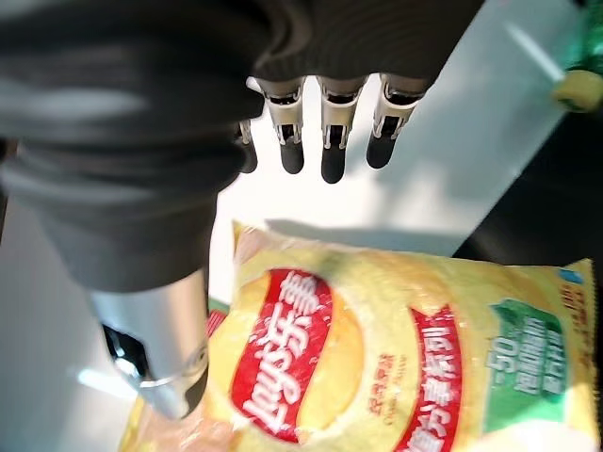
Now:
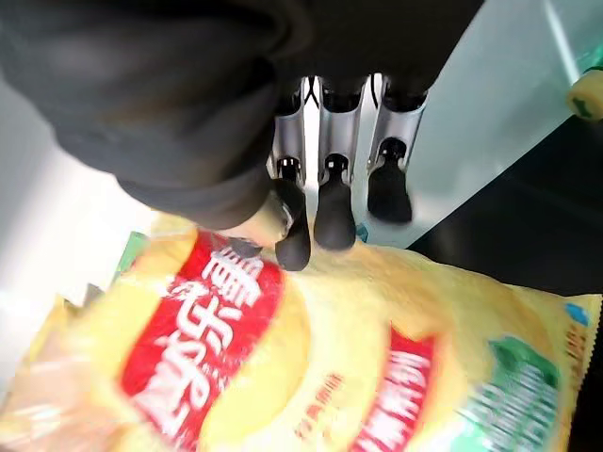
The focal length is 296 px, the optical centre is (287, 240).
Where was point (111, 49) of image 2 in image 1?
on the gripper
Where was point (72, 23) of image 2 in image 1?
on the gripper
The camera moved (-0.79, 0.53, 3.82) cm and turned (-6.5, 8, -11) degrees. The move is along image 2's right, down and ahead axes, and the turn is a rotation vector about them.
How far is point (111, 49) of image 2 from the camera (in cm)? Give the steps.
Same point in image 1: it moves with the camera, so can't triangulate
Depth: about 3.6 cm
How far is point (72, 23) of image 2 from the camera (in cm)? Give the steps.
Same point in image 1: it moves with the camera, so can't triangulate
Depth: about 3.3 cm
